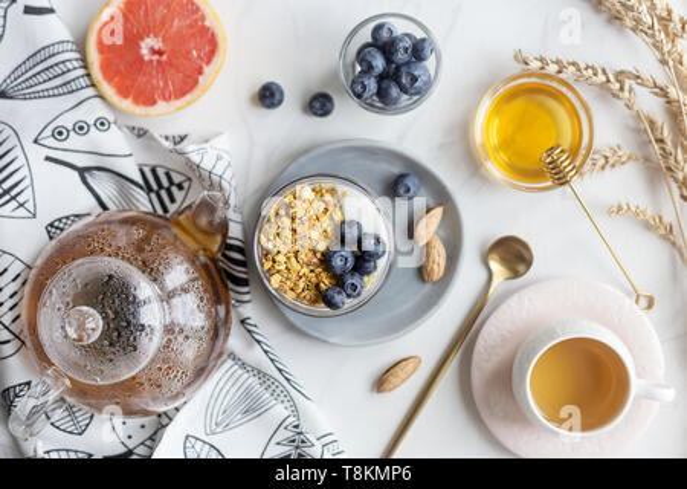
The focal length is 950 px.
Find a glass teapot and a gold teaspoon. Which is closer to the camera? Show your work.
Glass teapot: at (125, 312), depth ≈ 56.6 cm
Gold teaspoon: at (501, 269), depth ≈ 67.9 cm
Comparison: 56.6 < 67.9
Answer: glass teapot
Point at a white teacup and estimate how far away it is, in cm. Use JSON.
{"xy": [573, 411], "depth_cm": 66.9}
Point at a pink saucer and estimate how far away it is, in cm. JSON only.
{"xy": [544, 315], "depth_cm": 67.6}
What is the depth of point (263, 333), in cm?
68.1
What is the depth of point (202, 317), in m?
0.61
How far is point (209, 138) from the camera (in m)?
0.68
